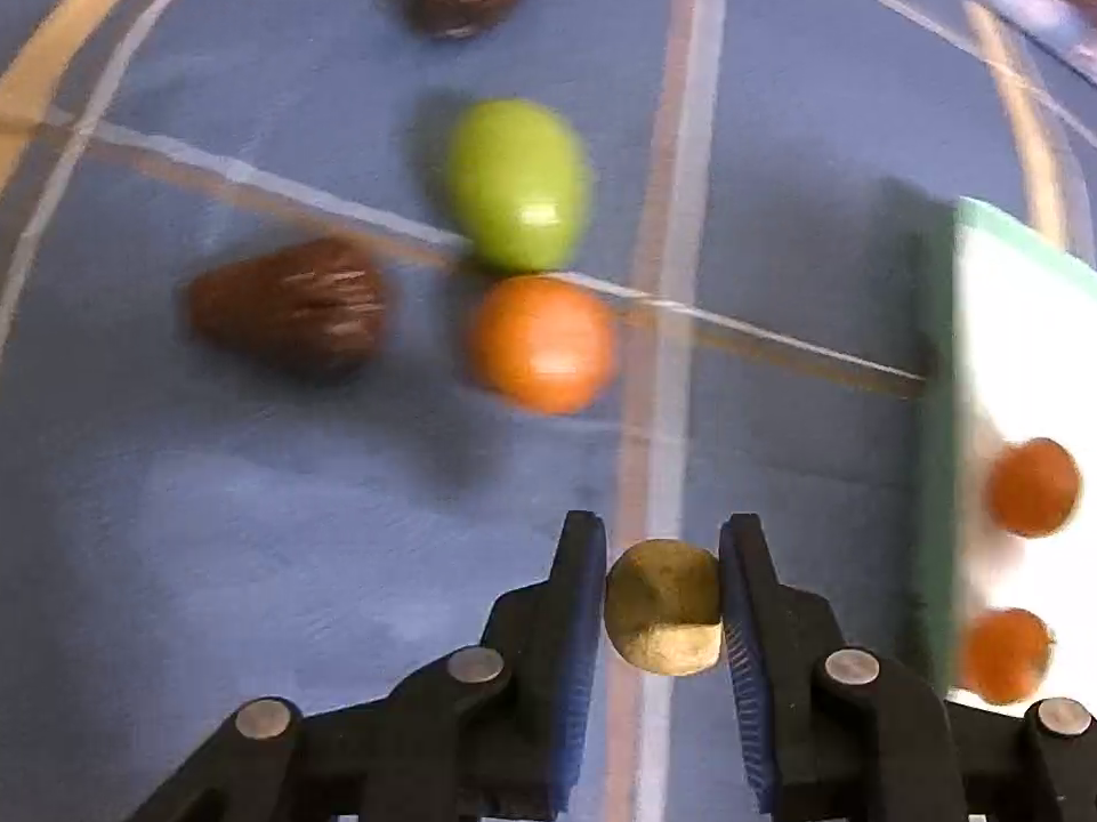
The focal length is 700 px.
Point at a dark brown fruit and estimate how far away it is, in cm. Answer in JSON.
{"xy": [301, 308], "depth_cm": 14.5}
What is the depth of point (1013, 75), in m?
0.36
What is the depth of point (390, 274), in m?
0.18
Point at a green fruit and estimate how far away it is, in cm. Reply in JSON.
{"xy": [517, 179], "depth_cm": 17.4}
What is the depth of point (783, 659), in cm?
7.7
